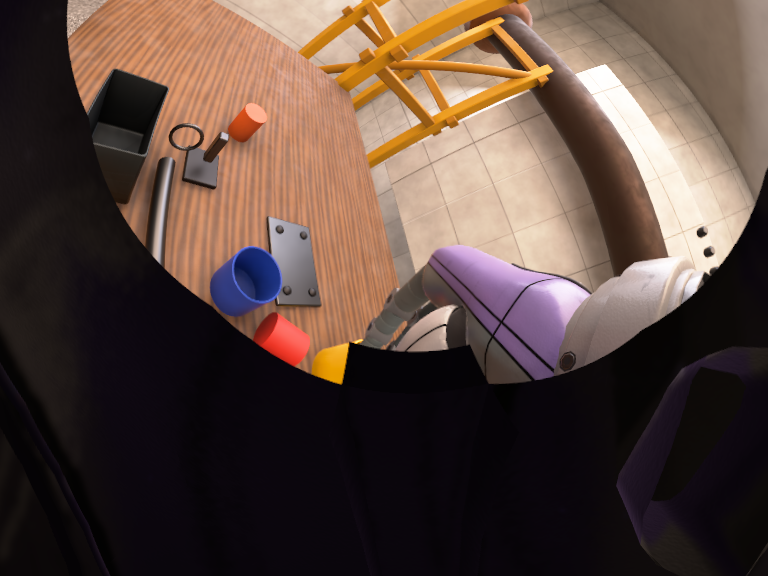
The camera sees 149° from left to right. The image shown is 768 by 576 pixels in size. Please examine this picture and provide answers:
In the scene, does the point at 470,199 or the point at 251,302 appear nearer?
the point at 251,302

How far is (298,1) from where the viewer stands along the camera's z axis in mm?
1282

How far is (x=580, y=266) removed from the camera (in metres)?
1.10

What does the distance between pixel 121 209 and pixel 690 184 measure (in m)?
2.48

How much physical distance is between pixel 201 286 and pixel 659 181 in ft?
5.58

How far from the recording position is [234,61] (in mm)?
477

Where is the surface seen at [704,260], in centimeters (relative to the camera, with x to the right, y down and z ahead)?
(144.8, -12.4, 73.3)

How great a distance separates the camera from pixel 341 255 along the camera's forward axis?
616mm

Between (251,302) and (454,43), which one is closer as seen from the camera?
(251,302)

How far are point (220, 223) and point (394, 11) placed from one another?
235.3 centimetres

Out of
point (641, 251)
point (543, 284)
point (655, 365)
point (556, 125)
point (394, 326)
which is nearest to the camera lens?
point (655, 365)

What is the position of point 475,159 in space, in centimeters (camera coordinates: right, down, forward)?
(49.1, -69.0, 140.8)

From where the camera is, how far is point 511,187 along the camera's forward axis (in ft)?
4.26

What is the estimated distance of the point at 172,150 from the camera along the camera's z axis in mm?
329

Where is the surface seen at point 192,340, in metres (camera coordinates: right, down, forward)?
(-0.014, 0.004, 0.018)

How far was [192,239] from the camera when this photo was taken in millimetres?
338

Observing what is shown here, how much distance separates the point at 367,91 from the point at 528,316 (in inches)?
73.59

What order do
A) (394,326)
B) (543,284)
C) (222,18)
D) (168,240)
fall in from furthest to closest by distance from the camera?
1. (222,18)
2. (168,240)
3. (394,326)
4. (543,284)

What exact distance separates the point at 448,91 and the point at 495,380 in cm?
264.9

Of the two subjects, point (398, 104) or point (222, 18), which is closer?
point (222, 18)

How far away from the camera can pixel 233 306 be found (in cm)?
33.6

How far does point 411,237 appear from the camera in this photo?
62.88 inches

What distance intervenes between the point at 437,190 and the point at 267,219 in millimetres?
1246
